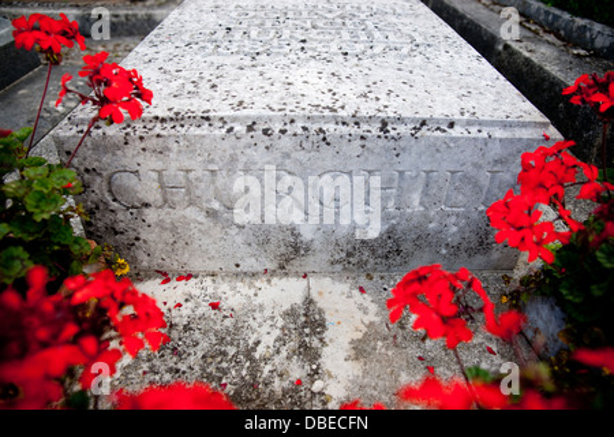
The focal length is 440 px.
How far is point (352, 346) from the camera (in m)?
0.60
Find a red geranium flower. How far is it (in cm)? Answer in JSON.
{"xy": [173, 398], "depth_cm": 42.6}
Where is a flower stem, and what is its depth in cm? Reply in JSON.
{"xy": [40, 109], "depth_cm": 51.7}
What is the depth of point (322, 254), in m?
0.69
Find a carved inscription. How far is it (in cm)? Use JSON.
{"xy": [307, 187], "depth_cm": 62.3}
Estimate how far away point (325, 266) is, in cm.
70.3
